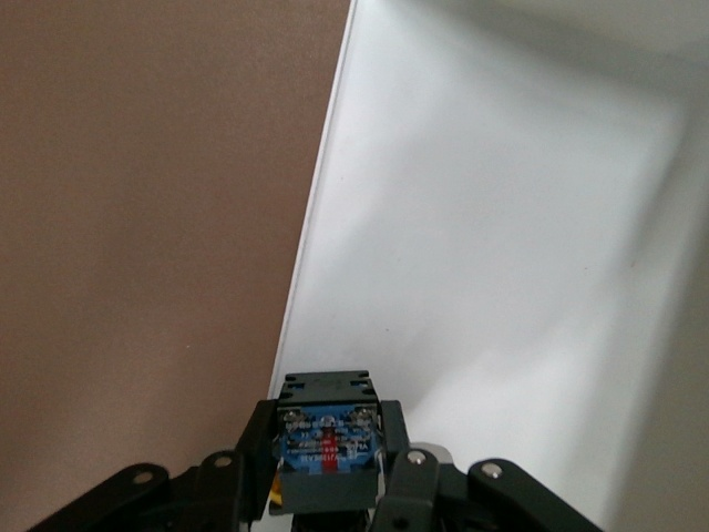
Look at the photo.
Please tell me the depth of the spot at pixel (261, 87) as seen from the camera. 22.2 centimetres
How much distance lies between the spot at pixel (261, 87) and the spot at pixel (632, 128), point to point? 19.5 centimetres
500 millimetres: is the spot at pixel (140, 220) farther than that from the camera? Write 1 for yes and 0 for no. 0
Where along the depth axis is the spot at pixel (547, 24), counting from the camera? 21.6 centimetres
